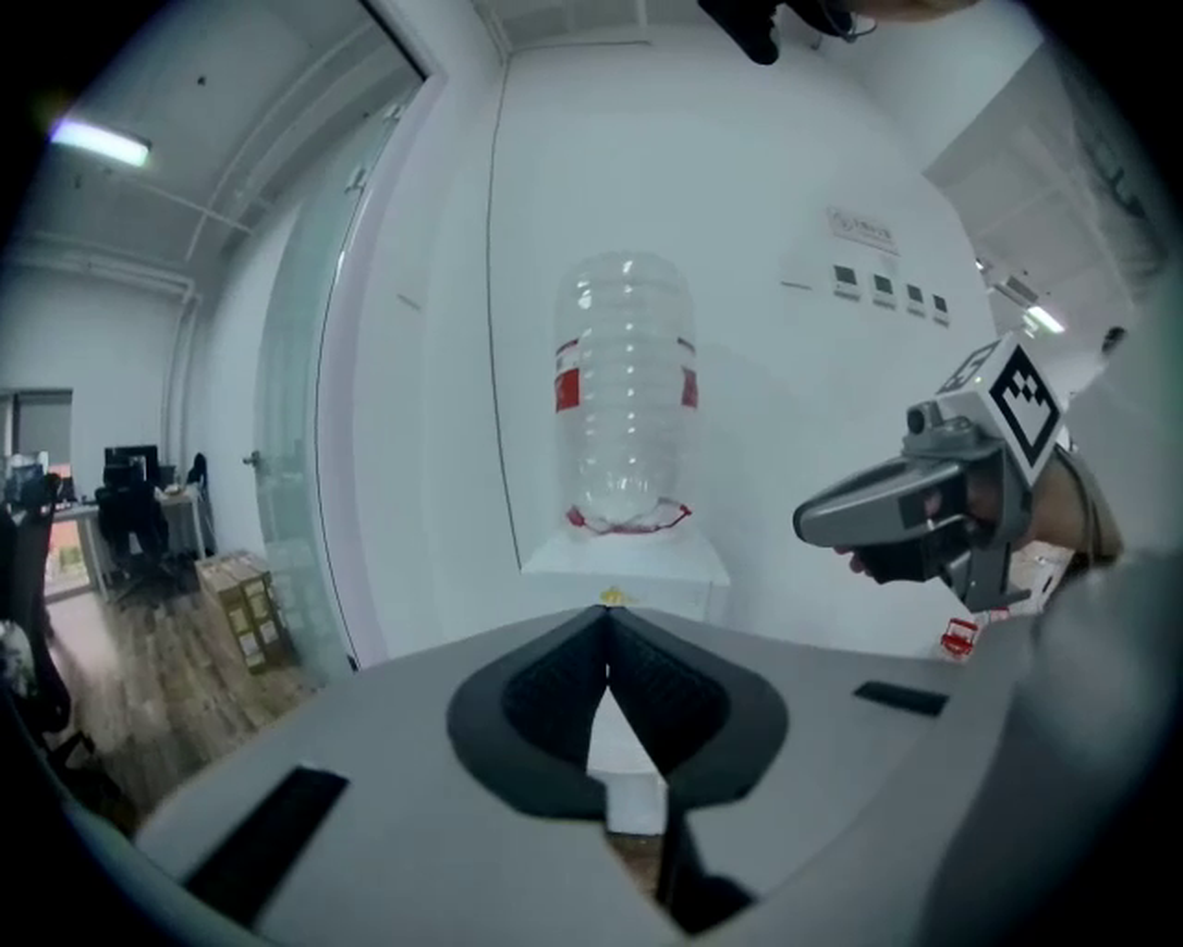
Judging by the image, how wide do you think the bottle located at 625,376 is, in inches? 8.3 in
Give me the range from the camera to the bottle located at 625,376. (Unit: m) 0.393 m
